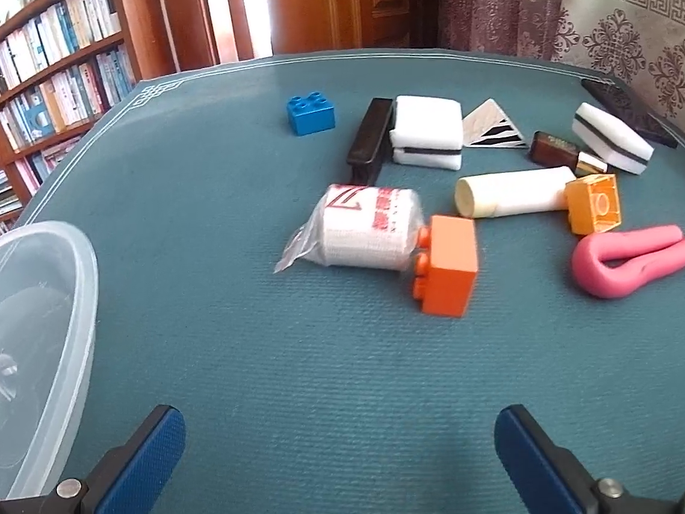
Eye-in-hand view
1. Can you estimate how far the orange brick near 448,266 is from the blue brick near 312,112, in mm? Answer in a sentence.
A straight line from the blue brick near 312,112 to the orange brick near 448,266 would be 182 mm long.
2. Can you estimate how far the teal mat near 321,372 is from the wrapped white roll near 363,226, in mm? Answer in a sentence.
A straight line from the wrapped white roll near 363,226 to the teal mat near 321,372 would be 62 mm long.
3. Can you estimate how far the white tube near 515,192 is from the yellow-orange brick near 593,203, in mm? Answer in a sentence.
A straight line from the yellow-orange brick near 593,203 to the white tube near 515,192 would be 49 mm long.
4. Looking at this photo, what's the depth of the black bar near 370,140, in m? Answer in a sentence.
The depth of the black bar near 370,140 is 0.205 m.
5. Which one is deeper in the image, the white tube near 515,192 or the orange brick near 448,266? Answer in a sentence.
Comparing how far the orange brick near 448,266 and the white tube near 515,192 are from the camera, the farther is the white tube.
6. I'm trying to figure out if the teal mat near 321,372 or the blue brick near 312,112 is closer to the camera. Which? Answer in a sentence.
Out of the teal mat near 321,372 and the blue brick near 312,112, closest to the camera is the teal mat.
